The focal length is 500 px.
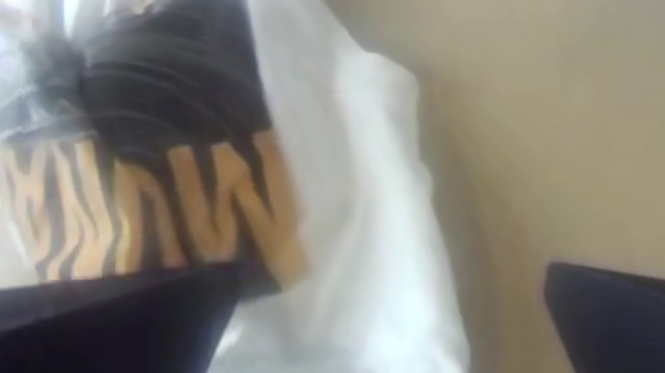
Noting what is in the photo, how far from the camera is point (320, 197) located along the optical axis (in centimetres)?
30.1

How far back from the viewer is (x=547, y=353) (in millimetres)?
256

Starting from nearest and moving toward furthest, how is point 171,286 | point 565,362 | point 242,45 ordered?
point 171,286, point 565,362, point 242,45

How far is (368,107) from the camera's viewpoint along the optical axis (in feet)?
0.965

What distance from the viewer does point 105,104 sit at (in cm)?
26.7

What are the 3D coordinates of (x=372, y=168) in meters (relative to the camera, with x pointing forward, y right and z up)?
(0.280, 0.022, 0.010)

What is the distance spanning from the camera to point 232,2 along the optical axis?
30.0 cm

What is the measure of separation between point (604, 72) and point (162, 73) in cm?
29.0

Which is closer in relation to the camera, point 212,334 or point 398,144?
point 212,334

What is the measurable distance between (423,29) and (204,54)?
0.149m

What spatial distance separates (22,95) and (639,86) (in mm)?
418

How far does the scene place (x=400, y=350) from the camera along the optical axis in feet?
0.838

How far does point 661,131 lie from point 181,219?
0.312 meters

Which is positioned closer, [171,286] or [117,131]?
[171,286]

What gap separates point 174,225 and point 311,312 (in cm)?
9.1

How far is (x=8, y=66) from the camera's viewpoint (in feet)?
0.944

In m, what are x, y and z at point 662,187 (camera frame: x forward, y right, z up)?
(0.274, 0.213, -0.004)

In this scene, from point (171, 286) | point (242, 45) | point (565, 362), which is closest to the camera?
point (171, 286)

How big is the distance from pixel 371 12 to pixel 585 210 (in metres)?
0.198

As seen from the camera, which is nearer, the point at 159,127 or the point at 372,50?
the point at 159,127

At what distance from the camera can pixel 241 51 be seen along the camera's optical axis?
0.298 meters

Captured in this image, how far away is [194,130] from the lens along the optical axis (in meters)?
0.285

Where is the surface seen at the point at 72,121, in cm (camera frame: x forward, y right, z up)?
(26.3, -15.3, 3.4)
